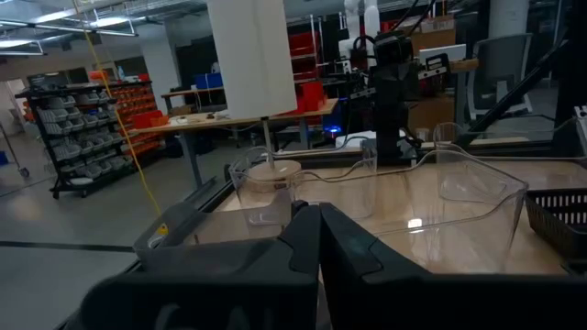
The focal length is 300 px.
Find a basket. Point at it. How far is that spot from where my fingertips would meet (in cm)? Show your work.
Where the fingertips would meet: at (323, 219), depth ≈ 11.0 cm
Basket: at (557, 205), depth ≈ 39.3 cm
Ahead = object depth - fingertip depth = 39.3 - 11.0 = 28.3 cm
Right of the fingertips ≈ 33.9 cm
Down from the fingertips ≈ 3.2 cm
Straight-line distance = √(ahead² + right² + down²) = √(28.3² + 33.9² + 3.2²) = 44.3 cm
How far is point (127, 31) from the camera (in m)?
4.944
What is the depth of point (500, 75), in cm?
280.7
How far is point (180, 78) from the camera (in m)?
5.096
